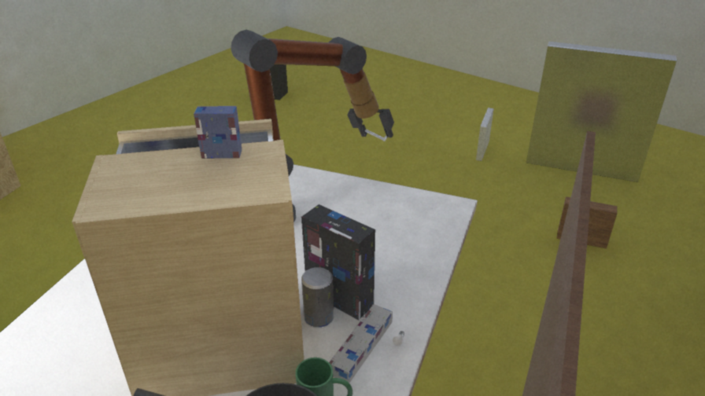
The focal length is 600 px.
Input: If I'm looking through this camera, how far away is the box at pixel (218, 132)?
(1) 100.8 cm
(2) 46.8 cm
(3) 21.7 cm
(4) 10.1 cm
Output: (1)
Input: Would the can at pixel (318, 297) be farther from the viewpoint than the spot at (131, 302)?
(1) No
(2) Yes
Output: (2)
Input: Is it the spot at (477, 330) or the spot at (100, 207) that's farther from the camera?
(1) the spot at (100, 207)
(2) the spot at (477, 330)
Output: (2)
Input: Camera distance of the spot at (281, 324)?
(1) 42.1 cm
(2) 67.3 cm
(3) 26.4 cm
(4) 107.3 cm
Output: (4)
Input: So how far is the box at pixel (218, 132) from the can at pixel (318, 297)?
(1) 132.4 cm
(2) 74.7 cm
(3) 42.1 cm
Output: (3)
Input: Depth estimate for the spot at (290, 357), please.
(1) 70.1 cm
(2) 112.6 cm
Output: (2)
